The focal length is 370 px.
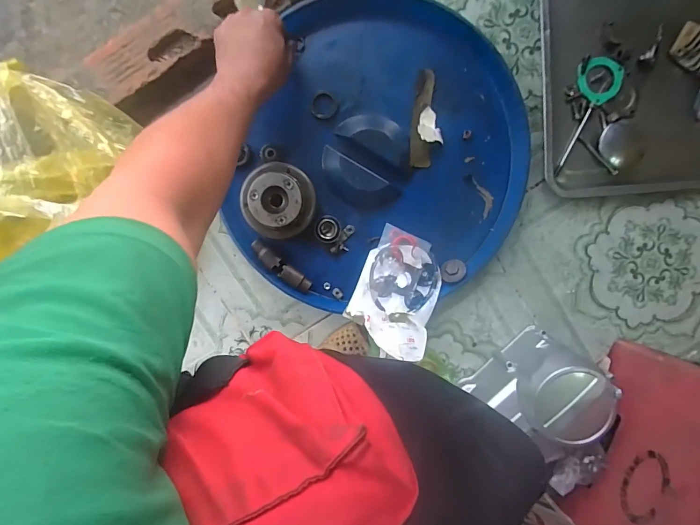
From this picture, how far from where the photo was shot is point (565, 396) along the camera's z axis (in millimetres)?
477

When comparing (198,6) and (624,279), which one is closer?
(198,6)

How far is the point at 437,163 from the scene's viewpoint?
561 millimetres

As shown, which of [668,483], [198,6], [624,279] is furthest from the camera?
[624,279]

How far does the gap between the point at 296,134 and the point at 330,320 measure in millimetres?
291

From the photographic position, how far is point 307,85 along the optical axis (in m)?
0.55

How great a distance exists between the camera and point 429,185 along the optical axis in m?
0.57

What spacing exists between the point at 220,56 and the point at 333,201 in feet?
0.77

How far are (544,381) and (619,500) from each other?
0.18 meters

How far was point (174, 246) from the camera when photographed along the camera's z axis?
0.21 metres

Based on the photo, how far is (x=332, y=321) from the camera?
58.1cm

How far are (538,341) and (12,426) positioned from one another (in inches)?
23.09

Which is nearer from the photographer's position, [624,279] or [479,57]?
[479,57]

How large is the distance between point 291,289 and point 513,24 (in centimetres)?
51.2

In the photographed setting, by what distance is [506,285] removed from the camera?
583 mm

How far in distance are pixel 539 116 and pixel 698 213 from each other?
29.8 centimetres

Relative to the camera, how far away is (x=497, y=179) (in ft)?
1.84

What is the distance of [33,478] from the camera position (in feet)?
0.30

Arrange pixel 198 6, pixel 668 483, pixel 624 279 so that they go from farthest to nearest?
pixel 624 279 > pixel 198 6 > pixel 668 483

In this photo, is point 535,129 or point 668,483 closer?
point 668,483

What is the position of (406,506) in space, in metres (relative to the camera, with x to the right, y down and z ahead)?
(0.017, 0.074, 0.111)

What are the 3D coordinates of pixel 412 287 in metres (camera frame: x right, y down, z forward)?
(0.094, 0.037, 0.550)

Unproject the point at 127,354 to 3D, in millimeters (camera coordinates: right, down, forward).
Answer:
(-86, 35, 142)
